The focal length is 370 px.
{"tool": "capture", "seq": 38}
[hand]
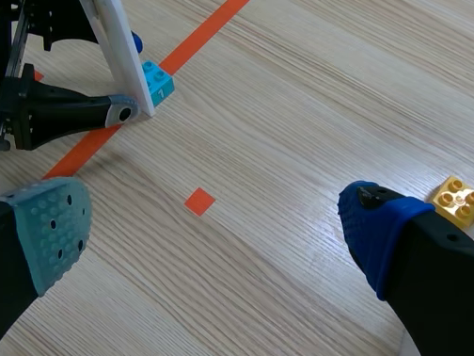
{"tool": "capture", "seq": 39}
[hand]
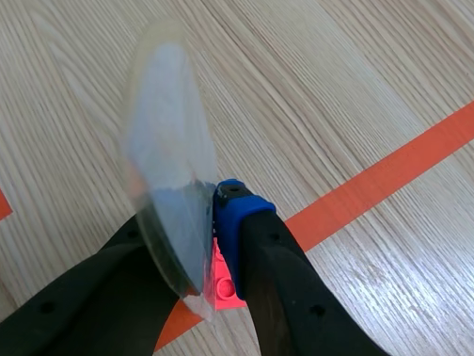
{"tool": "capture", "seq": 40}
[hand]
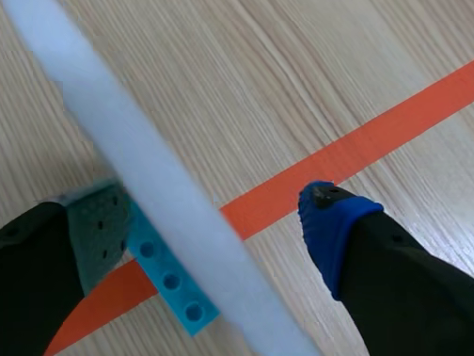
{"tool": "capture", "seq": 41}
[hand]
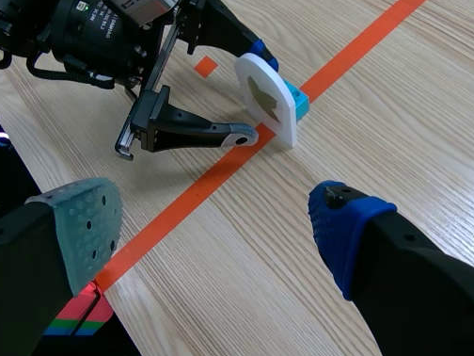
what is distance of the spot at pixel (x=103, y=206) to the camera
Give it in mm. around 120 millimetres
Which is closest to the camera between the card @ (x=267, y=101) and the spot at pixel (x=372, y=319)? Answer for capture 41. the spot at pixel (x=372, y=319)
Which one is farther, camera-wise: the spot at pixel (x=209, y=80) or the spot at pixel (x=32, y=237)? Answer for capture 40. the spot at pixel (x=209, y=80)
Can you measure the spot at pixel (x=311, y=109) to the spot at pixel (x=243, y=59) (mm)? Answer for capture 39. around 56 millimetres
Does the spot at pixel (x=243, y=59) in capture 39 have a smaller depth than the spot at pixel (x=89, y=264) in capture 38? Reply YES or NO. YES
